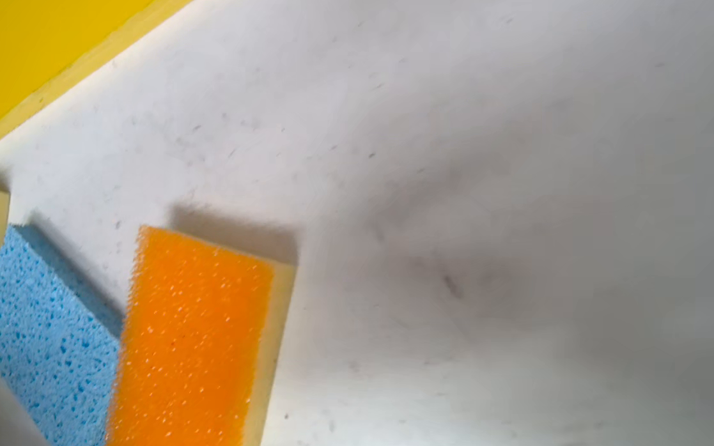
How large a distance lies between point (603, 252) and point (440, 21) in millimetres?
88

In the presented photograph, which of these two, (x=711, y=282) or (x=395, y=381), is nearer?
(x=711, y=282)

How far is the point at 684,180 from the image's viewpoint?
0.428ft

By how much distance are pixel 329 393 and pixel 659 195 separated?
4.74 inches

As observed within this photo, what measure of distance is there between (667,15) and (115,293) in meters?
0.238

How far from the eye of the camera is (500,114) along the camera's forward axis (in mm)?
149

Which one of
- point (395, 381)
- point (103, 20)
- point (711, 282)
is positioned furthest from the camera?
point (103, 20)

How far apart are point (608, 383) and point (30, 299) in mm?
263

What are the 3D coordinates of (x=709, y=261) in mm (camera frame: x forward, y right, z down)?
(127, 93, 10)

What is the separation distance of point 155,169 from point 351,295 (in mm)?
116

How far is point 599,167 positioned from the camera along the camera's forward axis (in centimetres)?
13.8

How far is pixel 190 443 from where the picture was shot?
0.162 m

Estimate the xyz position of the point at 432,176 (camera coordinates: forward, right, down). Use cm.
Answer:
(15.5, 2.5, -1.4)

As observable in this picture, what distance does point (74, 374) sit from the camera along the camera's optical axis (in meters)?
0.196

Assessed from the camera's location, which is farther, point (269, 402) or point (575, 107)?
point (269, 402)

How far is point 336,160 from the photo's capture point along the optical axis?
16.9 centimetres

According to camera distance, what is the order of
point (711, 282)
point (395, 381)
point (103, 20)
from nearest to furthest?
point (711, 282)
point (395, 381)
point (103, 20)

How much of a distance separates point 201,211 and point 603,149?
0.153 metres

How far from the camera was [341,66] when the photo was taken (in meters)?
0.171

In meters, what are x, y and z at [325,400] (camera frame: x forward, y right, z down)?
(0.163, -0.013, 0.065)

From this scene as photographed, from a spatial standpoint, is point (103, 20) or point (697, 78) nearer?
point (697, 78)

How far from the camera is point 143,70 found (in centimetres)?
21.1

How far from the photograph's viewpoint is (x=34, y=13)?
230mm
